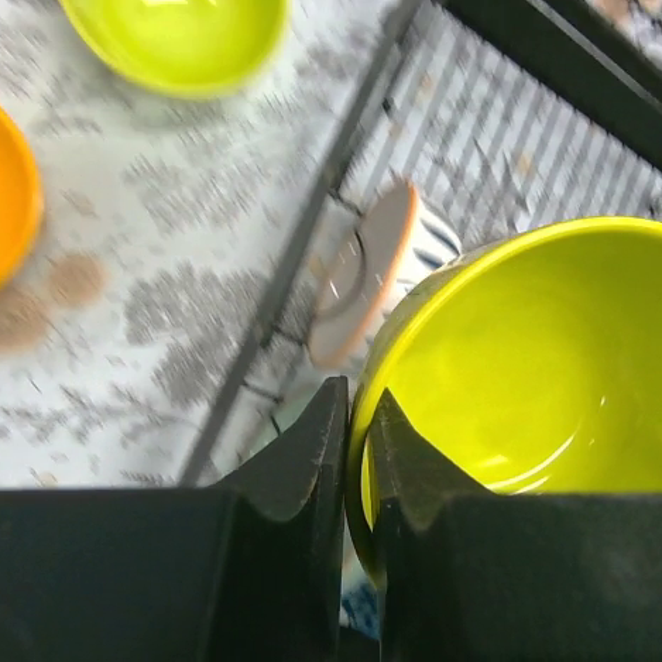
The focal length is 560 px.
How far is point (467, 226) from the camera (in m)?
0.404
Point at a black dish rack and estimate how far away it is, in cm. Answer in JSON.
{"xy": [582, 126], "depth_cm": 43.6}
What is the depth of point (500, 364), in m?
0.173
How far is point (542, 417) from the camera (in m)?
0.179
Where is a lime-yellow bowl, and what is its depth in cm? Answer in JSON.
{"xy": [191, 41], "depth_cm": 30.9}
